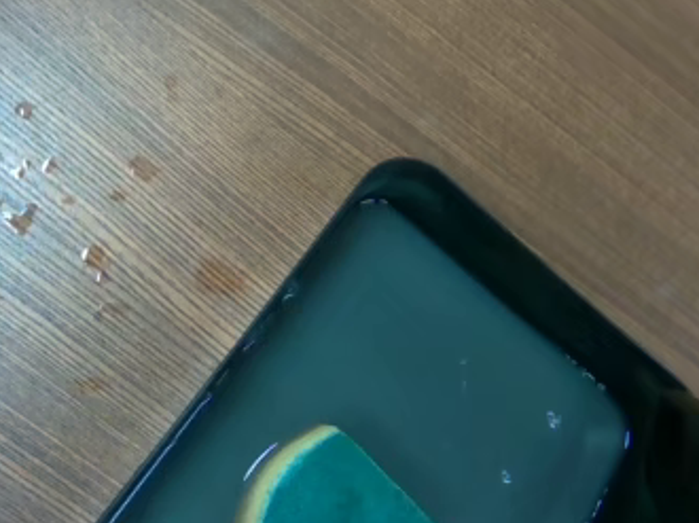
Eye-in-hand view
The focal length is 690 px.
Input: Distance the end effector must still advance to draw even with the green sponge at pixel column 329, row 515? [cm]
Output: Roughly 9.7cm ahead of the tips.
